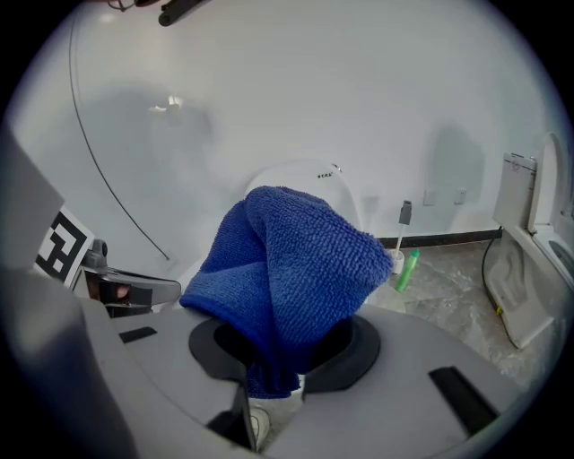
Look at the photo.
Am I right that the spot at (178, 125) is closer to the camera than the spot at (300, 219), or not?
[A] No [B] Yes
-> A
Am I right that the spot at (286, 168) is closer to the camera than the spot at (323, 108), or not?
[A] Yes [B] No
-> A
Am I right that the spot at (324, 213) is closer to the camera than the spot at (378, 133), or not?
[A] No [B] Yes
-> B
